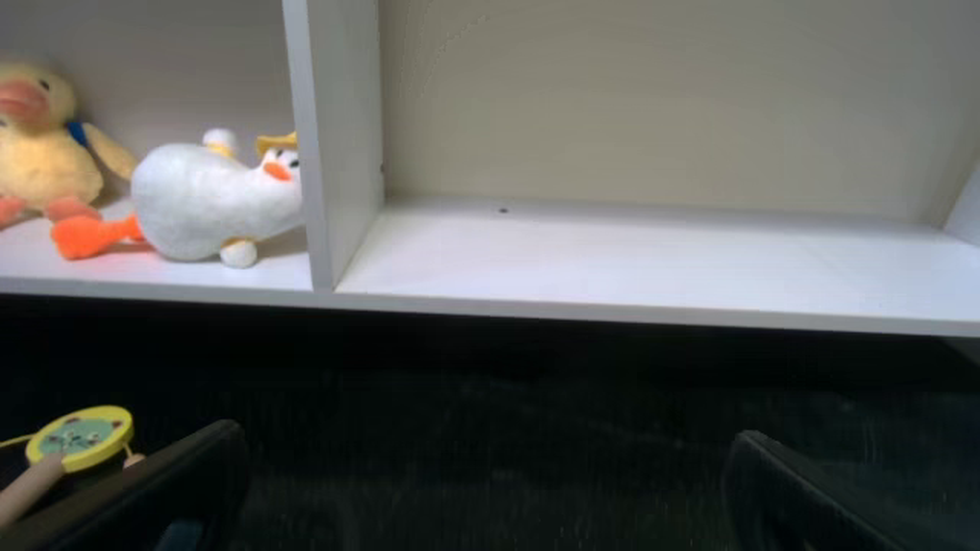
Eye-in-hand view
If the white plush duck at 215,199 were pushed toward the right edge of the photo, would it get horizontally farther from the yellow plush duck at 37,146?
yes

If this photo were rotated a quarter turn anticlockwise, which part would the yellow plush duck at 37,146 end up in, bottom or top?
bottom

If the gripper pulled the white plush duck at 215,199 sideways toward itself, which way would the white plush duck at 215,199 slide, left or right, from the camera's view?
right

